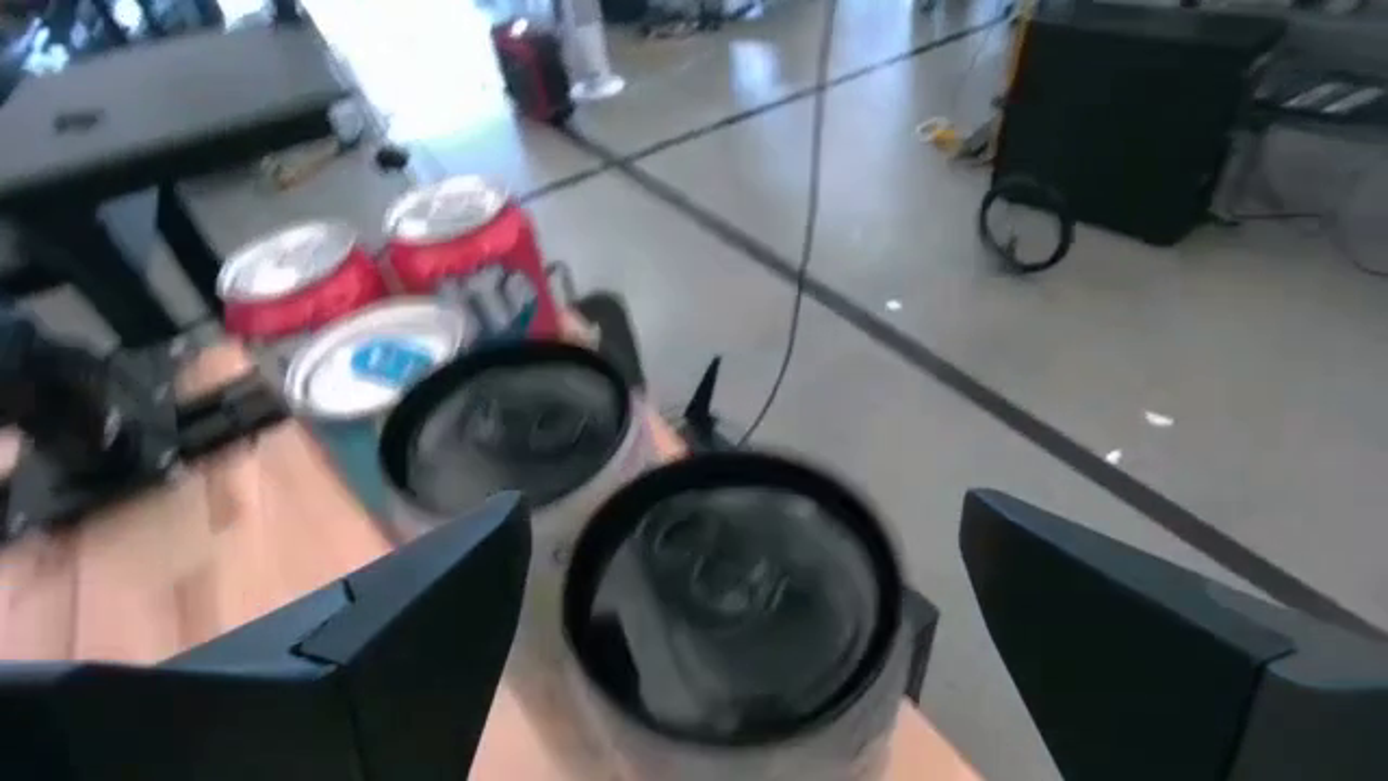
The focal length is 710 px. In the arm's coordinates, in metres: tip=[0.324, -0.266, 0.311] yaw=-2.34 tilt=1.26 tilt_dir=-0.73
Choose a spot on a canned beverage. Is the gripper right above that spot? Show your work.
Canned beverage: at (300, 278)
Spot straight below the gripper: (758, 561)
Gap right in the image: about -0.168 m
Gap up in the image: about 0.169 m
Image right, in the arm's axes = (cos(yaw), sin(yaw)) = (cos(-2.34), sin(-2.34)) = (-0.696, -0.718)
Image up, in the arm's axes = (-sin(yaw), cos(yaw)) = (0.718, -0.696)
Move = gap right * image right + gap up * image up = -0.168 * (-0.696, -0.718) + 0.169 * (0.718, -0.696) = (0.238, 0.003) m
Goal = tip + move = (0.324, -0.266) + (0.238, 0.003) = (0.562, -0.263) m
Distance to move = sqrt(0.238^2 + 0.003^2) = 0.238 m
Lined up (within 0.02 m)? 0.238 >= 0.02, so no
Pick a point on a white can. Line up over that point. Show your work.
White can: at (523, 421)
Spot straight below the gripper: (758, 561)
Gap right in the image: about -0.047 m
Gap up in the image: about 0.039 m
Image right, in the arm's axes = (cos(yaw), sin(yaw)) = (cos(-2.34), sin(-2.34)) = (-0.696, -0.718)
Image up, in the arm's axes = (-sin(yaw), cos(yaw)) = (0.718, -0.696)
Move = gap right * image right + gap up * image up = -0.047 * (-0.696, -0.718) + 0.039 * (0.718, -0.696) = (0.061, 0.007) m
Goal = tip + move = (0.324, -0.266) + (0.061, 0.007) = (0.385, -0.259) m
Distance to move = sqrt(0.061^2 + 0.007^2) = 0.061 m
Lined up before the move (within 0.02 m)? 0.061 >= 0.02, so no
